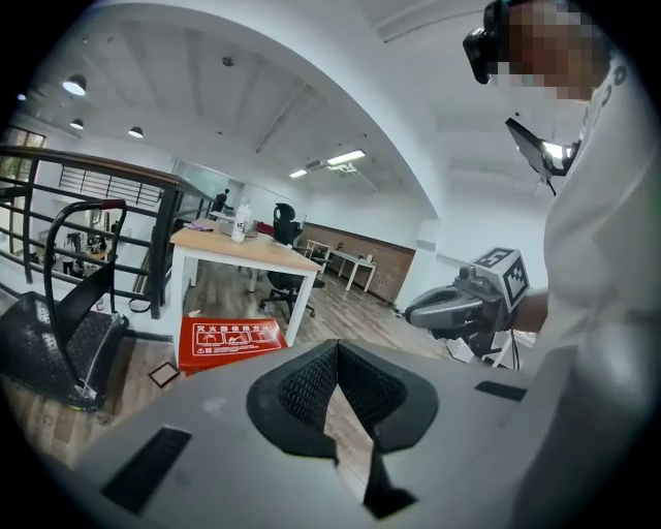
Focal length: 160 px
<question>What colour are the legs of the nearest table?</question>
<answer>White</answer>
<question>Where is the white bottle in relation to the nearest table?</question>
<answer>The white bottle is on top of the table.</answer>
<question>Find the distance between pixel <329, 317> and the camera. Use feet. Roughly is fine.</question>
<answer>It's roughly 7ft from the lens.</answer>
<question>Compared with the red box at <229, 338>, is pixel <423, 169> closer to the camera?</question>
<answer>No.</answer>
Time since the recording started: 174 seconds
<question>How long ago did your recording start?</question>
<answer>174 seconds</answer>
<question>I want the depth gap: how far behind pixel <414, 128> is pixel <397, 252>? Use feet. Roughly is fine.</question>
<answer>Approximately 7ft.</answer>
<question>For this image, determine the depth of pixel <280, 179>. Use feet. Roughly is fine.</question>
<answer>I'd say 19ft.</answer>
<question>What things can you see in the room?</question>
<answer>Tables, an office chair, a bottle, a red box, a black platform cart, a railing, ceiling lights and a person holding a gripper device</answer>
